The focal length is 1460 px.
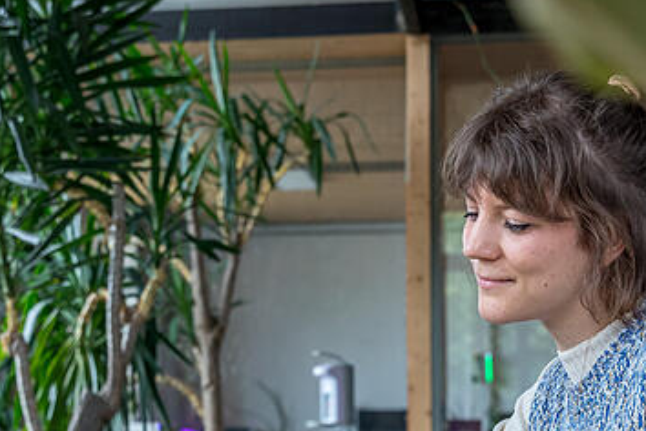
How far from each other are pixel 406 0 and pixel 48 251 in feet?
8.09

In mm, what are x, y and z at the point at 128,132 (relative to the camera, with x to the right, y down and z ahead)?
(-571, -245, 4263)

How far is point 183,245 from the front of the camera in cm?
483

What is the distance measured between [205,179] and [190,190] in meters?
1.27

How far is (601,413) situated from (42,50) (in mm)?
2766

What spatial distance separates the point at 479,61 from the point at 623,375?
18.7ft

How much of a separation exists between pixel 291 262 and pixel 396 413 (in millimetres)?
3648

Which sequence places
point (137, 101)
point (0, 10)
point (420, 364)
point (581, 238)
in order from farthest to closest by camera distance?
point (420, 364) → point (137, 101) → point (0, 10) → point (581, 238)

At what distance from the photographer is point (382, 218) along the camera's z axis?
14.1 meters

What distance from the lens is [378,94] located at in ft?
28.9

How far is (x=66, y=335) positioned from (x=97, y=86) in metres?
0.99

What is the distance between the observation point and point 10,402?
5.08 m

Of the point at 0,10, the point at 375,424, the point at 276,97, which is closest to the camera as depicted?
the point at 0,10

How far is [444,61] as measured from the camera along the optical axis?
24.0 feet

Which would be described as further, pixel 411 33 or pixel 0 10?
pixel 411 33

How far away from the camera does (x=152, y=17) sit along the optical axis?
7.54m

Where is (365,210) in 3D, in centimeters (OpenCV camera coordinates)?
(39, -4, 1355)

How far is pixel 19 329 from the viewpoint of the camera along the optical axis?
168 inches

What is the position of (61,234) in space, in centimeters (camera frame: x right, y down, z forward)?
(-77, 6, 425)

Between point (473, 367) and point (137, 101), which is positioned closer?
point (137, 101)

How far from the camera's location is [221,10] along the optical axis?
301 inches

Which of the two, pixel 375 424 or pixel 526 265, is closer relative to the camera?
pixel 526 265

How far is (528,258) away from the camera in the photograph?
1.84 m
